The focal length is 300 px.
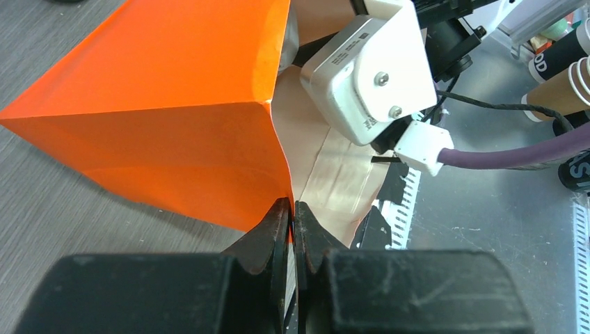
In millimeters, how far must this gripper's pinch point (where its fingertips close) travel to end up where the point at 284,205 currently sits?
17

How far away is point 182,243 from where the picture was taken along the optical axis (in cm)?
32.2

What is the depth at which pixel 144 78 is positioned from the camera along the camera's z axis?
0.152m

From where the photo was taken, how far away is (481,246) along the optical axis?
0.459 m

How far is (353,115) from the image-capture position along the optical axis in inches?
4.91

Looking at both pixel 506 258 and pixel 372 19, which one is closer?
pixel 372 19

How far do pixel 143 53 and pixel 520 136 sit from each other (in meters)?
0.656

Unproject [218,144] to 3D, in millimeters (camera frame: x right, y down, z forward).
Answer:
(-35, -11, 139)

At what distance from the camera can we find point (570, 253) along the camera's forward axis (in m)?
0.523

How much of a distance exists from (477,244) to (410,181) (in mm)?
146

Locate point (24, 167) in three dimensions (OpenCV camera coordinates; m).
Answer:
(-0.267, -0.002, 0.293)

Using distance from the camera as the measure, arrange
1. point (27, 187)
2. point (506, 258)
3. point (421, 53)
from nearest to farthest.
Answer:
point (421, 53)
point (27, 187)
point (506, 258)

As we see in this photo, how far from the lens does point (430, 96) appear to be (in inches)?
5.18

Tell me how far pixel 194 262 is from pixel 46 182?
35.2 centimetres

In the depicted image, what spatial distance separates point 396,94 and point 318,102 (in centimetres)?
3.2

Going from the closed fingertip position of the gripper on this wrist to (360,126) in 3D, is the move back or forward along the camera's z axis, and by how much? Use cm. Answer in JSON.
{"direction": "back", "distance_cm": 2.0}

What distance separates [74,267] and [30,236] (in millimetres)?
337

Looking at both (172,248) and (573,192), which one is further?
(573,192)

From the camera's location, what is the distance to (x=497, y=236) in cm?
47.6

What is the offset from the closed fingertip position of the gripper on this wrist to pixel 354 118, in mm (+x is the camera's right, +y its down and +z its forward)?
(27, -39, -24)

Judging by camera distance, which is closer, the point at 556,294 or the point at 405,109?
the point at 405,109

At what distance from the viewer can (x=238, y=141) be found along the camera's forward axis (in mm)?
131

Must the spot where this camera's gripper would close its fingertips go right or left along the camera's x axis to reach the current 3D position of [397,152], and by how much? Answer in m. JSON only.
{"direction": "right", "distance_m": 0.049}

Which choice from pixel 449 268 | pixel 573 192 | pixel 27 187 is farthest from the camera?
pixel 573 192

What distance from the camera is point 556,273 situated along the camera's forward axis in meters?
0.498

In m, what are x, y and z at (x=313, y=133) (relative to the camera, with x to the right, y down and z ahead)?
(0.014, -0.026, 0.222)

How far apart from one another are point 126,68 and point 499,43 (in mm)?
742
